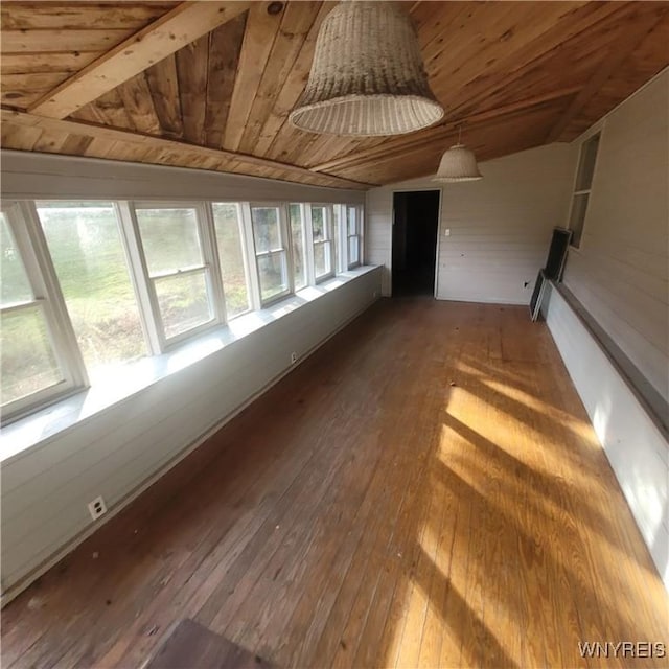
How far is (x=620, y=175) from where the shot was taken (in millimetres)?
3217

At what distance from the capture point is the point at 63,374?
2104mm

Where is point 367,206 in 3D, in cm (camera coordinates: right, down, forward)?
(64, -248, 683)

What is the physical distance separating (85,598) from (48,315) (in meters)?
1.47

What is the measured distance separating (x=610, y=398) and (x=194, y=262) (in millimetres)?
3417

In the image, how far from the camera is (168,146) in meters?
2.13

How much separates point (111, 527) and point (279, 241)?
3092mm

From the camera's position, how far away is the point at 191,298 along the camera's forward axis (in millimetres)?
2980

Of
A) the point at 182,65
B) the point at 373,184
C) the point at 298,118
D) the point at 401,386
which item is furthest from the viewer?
the point at 373,184

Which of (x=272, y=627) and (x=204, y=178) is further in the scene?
(x=204, y=178)

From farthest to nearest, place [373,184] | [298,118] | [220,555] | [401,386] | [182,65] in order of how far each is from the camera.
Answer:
[373,184] → [401,386] → [220,555] → [182,65] → [298,118]

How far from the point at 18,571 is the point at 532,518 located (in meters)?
2.79

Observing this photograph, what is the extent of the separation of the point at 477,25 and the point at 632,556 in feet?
9.61

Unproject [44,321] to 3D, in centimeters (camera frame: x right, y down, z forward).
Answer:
(-160, -7, 195)

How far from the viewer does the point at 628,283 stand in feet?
8.80

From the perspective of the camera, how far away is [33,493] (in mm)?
1772

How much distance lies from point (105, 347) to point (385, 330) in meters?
3.79

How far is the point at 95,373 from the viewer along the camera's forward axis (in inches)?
90.7

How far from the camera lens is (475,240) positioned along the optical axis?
646 cm

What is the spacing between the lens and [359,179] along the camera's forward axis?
5.27 m

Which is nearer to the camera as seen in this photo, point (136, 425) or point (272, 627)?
point (272, 627)

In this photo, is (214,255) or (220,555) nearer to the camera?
(220,555)

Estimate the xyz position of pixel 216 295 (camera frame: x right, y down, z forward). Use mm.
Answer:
(-1064, -355, 3195)
